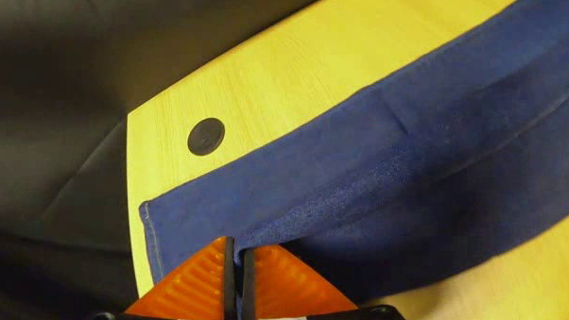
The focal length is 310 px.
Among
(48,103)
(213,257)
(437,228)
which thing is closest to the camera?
(213,257)

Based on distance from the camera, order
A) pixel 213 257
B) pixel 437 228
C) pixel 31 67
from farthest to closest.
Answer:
pixel 31 67 > pixel 437 228 > pixel 213 257

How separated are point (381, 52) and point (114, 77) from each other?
30.9 cm

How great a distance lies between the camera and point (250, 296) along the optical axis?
98 mm

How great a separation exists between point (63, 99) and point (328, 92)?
1.045 ft

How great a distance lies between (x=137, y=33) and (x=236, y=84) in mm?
134

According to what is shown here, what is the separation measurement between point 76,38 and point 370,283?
376 millimetres

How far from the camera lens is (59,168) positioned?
371 mm

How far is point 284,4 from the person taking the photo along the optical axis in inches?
12.94

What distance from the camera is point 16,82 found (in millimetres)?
243

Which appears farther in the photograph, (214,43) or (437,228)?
(214,43)

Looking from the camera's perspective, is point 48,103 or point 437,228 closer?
point 437,228

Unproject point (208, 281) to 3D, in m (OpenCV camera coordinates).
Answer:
(-0.027, 0.055, 0.107)

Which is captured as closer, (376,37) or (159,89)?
(376,37)

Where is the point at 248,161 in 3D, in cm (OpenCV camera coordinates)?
(-3.2, 0.2, 26.3)

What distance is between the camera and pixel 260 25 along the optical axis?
0.342 metres

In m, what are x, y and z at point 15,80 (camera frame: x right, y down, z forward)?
(-0.316, -0.093, 0.241)

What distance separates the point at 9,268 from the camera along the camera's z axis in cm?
36.6

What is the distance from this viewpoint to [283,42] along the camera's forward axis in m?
0.334

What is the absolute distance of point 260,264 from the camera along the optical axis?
4.83 inches

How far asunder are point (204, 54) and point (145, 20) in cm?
9.4

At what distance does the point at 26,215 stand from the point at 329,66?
1.915 feet

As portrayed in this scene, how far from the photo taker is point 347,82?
10.70 inches
